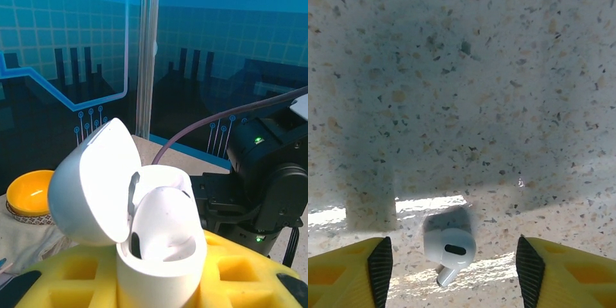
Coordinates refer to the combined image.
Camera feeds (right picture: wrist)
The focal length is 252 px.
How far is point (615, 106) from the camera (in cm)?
9.4
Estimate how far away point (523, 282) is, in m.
0.086
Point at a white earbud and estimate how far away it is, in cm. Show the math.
Location: (449, 249)
Edge pixels: (432, 261), (475, 242)
Span in pixels = √((475 − 432)² + (261 − 242)²) = 47 px
Real span ≈ 1.9 cm
Depth = focal length × real span ÷ span in pixels = 252 × 1.9 ÷ 47 = 10.2 cm
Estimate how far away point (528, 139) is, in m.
0.095
